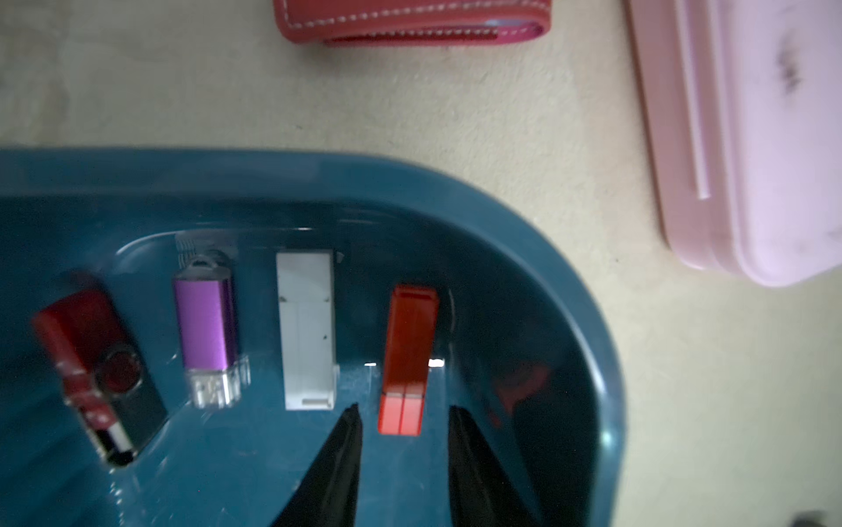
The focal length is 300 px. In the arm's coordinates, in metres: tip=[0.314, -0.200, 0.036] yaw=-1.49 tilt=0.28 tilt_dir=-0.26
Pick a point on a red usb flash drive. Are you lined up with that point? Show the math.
Red usb flash drive: at (410, 338)
Going straight down, the gripper lands at: (408, 400)
Offset right in the image ≈ 0.001 m
Offset up in the image ≈ 0.023 m
Image right, in the arm's axes = (cos(yaw), sin(yaw)) = (cos(-1.49), sin(-1.49)) = (0.081, -0.997)
Image up, in the arm's axes = (-sin(yaw), cos(yaw)) = (0.997, 0.081)
Move = offset right × image right + offset up × image up = 0.001 × (0.081, -0.997) + 0.023 × (0.997, 0.081) = (0.023, 0.001) m
New position = tip + move = (0.314, -0.200) + (0.023, 0.001) = (0.337, -0.199) m
Distance to move = √(0.023² + 0.001²) = 0.023 m
Lined up (within 0.02 m)? 0.023 ≥ 0.02, so no
